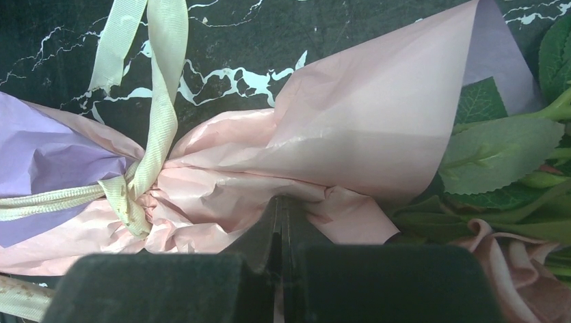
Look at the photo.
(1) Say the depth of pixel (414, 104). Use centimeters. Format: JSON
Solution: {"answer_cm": 8.4}
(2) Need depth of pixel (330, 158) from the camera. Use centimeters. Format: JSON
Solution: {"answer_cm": 9.7}
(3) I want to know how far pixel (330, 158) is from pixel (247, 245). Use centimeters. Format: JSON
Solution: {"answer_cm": 3.8}
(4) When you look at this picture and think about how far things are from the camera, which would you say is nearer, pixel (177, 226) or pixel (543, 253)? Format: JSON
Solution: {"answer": "pixel (543, 253)"}
